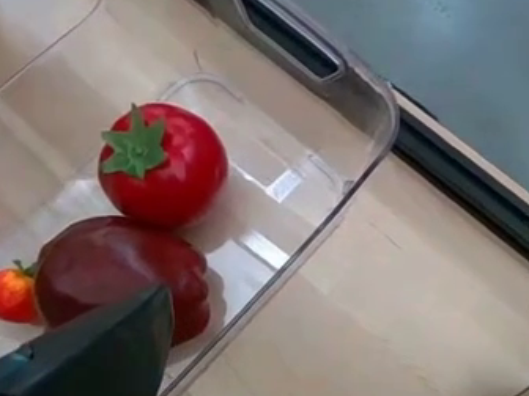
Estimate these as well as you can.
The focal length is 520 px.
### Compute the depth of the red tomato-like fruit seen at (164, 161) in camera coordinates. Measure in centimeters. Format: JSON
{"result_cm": 26.0}

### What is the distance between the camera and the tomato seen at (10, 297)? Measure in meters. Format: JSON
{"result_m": 0.278}

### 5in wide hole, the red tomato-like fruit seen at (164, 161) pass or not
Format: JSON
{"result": true}

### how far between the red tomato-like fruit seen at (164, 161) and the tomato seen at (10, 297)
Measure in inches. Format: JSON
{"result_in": 4.6}

